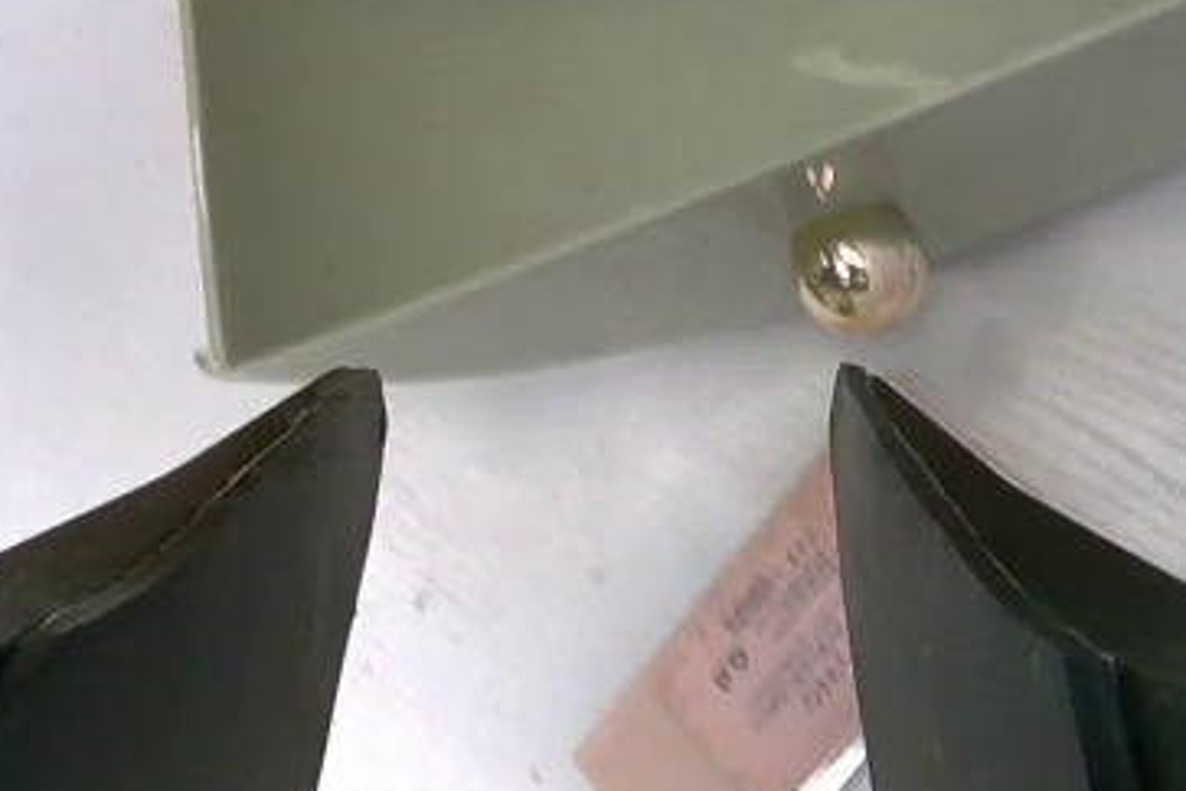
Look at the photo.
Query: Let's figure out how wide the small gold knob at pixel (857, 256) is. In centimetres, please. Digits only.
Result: 2.1
